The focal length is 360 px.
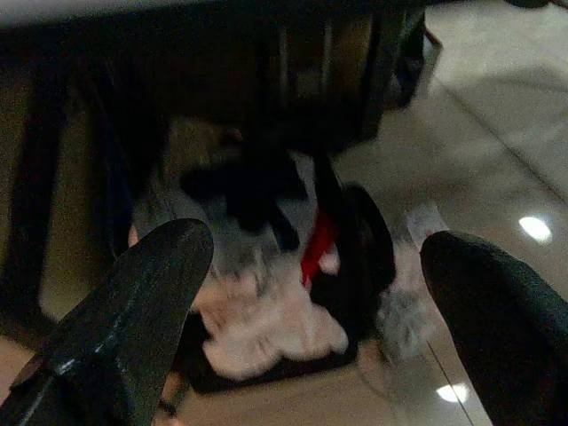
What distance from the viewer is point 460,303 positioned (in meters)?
0.09

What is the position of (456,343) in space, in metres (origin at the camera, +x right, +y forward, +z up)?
(0.042, 0.088, -0.033)

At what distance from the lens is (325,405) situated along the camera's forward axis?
672 mm

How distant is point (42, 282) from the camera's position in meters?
0.35

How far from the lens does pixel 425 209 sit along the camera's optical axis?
918mm

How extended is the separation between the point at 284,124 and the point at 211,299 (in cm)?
41.1

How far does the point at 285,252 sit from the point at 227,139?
25.6 centimetres

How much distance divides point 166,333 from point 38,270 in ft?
1.16

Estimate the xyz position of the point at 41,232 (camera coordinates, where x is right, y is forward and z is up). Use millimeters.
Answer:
(-260, 376, -21)

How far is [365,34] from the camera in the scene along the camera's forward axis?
36.76 inches

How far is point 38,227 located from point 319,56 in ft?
2.66

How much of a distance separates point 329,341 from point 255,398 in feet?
0.85

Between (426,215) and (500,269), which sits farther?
(426,215)

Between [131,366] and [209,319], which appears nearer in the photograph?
[131,366]

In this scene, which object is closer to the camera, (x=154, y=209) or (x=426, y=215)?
(x=154, y=209)

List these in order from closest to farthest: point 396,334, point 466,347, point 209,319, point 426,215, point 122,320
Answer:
point 122,320, point 466,347, point 209,319, point 396,334, point 426,215

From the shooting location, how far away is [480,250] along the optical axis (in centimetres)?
7.9

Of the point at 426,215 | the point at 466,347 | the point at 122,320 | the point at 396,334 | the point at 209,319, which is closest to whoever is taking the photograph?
the point at 122,320

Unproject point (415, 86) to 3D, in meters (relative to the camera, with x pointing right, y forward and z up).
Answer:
(0.430, 1.193, 0.419)

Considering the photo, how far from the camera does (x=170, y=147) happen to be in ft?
2.23

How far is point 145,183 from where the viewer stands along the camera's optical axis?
65.4 centimetres

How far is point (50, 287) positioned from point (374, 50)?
0.86 meters

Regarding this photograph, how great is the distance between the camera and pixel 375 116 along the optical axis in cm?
105.4
